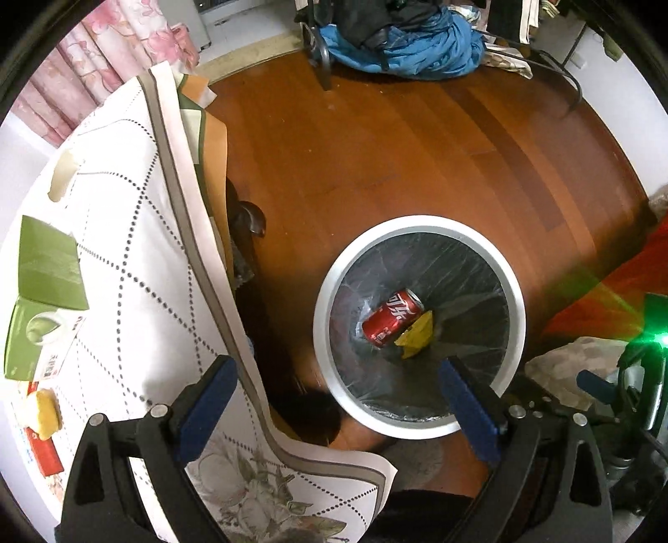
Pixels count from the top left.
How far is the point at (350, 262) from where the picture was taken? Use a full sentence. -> The point at (350, 262) appears at a camera distance of 0.269m.
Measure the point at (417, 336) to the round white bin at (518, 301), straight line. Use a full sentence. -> A string stretched from the point at (417, 336) to the round white bin at (518, 301) would measure 0.209m.
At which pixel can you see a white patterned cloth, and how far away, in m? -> (138, 259), 0.116m
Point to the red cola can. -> (393, 318)
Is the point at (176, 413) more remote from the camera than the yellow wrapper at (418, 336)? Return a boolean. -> false
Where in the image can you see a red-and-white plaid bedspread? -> I don't see any red-and-white plaid bedspread in this image.
